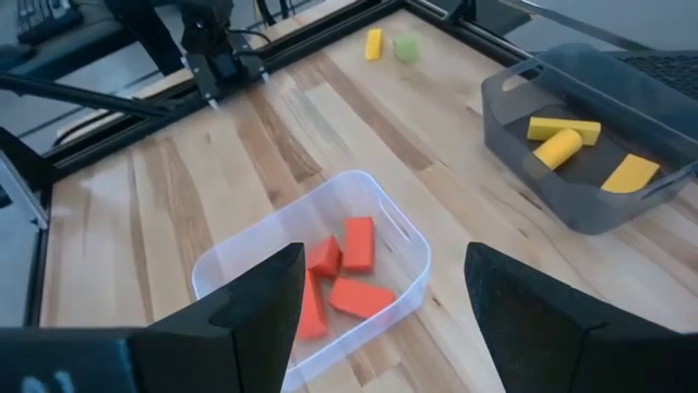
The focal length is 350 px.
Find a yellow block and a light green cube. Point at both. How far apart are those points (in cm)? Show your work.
Yellow block: at (630, 176), depth ≈ 36.0 cm
Light green cube: at (406, 50), depth ≈ 59.7 cm
Offset across the image ≈ 30.1 cm
Depth offset = 59.7 - 36.0 = 23.7 cm
Distance = √(offset across the image² + depth offset²) = √(30.1² + 23.7²) = 38.3 cm
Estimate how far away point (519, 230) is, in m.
0.373
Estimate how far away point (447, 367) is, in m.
0.310
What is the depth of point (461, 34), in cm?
59.8
